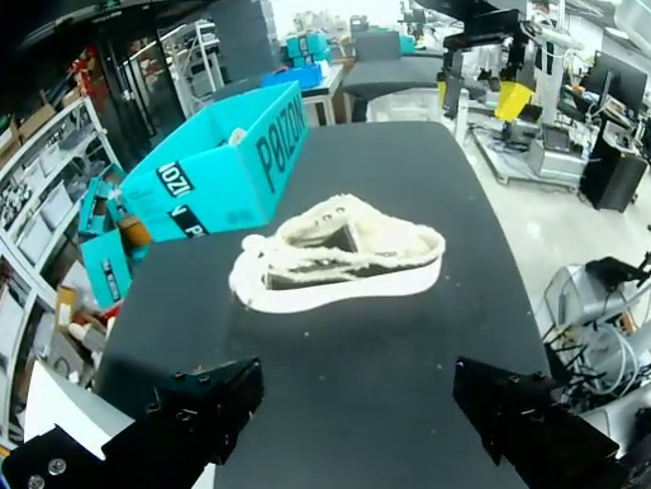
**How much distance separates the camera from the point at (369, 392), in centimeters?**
23.8cm

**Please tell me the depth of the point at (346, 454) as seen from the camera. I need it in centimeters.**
19.8cm

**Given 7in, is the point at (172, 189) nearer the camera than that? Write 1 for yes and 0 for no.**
0

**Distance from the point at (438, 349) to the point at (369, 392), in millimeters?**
88mm

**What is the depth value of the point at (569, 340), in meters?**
0.666m

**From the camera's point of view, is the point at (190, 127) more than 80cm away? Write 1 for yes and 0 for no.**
0

